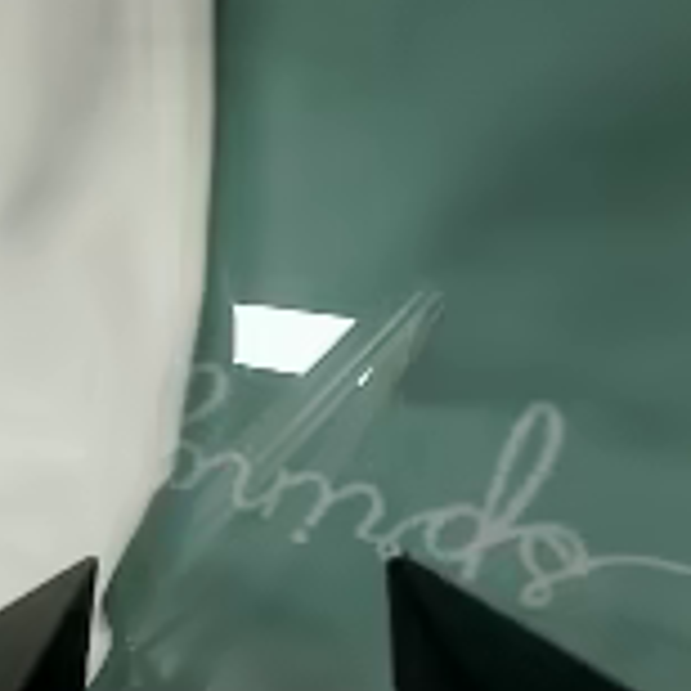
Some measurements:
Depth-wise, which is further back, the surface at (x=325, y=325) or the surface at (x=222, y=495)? The surface at (x=222, y=495).
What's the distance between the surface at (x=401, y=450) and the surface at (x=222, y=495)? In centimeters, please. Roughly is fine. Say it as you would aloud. Five centimetres.
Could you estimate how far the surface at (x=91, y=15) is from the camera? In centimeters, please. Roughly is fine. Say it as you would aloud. Seventeen centimetres.
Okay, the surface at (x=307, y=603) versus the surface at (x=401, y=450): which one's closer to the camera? The surface at (x=401, y=450).
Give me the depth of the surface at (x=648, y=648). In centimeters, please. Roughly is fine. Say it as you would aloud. Nineteen centimetres.
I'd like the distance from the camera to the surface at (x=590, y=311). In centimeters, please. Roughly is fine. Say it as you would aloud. Sixteen centimetres.
